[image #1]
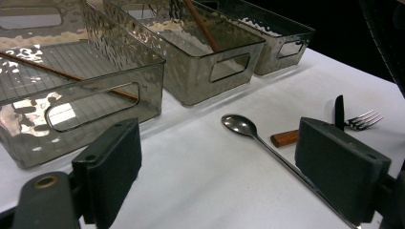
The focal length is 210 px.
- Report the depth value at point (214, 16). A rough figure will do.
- 0.39 m
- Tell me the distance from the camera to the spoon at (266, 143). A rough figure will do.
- 0.26 m
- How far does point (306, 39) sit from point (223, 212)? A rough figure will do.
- 0.38 m
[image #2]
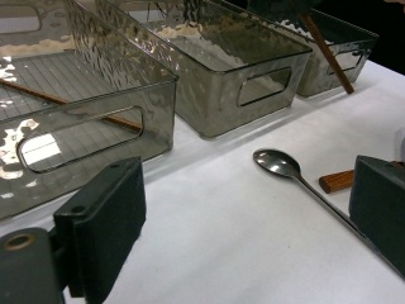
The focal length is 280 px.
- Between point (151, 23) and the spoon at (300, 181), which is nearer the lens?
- The spoon at (300, 181)
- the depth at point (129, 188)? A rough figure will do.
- 0.08 m
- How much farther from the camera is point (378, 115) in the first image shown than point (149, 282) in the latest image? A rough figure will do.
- 0.18 m
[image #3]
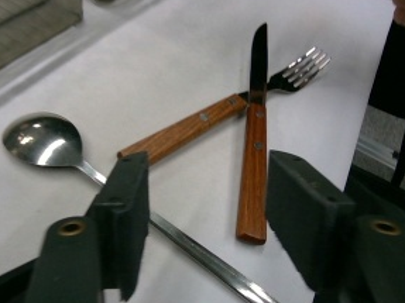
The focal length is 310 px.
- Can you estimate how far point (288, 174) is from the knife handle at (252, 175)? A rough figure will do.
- 0.10 m
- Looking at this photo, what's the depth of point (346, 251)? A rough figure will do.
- 0.07 m
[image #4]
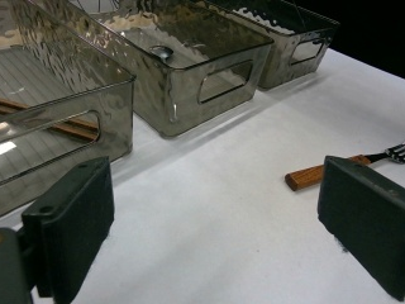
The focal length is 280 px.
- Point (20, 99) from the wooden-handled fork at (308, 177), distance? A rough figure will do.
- 0.30 m
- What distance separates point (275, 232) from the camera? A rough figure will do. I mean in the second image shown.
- 0.21 m
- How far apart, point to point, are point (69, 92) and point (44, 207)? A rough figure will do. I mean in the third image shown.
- 0.08 m
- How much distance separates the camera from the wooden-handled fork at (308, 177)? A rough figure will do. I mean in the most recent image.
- 0.25 m
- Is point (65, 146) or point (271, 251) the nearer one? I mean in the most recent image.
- Point (271, 251)
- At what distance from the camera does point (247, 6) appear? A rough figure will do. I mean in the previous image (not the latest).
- 0.32 m
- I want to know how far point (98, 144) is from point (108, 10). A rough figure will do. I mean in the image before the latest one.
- 0.15 m
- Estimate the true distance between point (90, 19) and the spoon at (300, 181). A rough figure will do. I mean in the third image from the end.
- 0.29 m
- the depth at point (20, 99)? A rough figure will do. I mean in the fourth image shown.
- 0.28 m
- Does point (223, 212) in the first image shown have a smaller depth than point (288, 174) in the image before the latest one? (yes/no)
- No
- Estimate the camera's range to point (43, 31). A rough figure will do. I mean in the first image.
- 0.34 m
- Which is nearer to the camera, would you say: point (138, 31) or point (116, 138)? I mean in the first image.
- Point (116, 138)
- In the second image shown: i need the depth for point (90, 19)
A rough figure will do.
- 0.32 m
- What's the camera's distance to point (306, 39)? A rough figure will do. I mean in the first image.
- 0.41 m
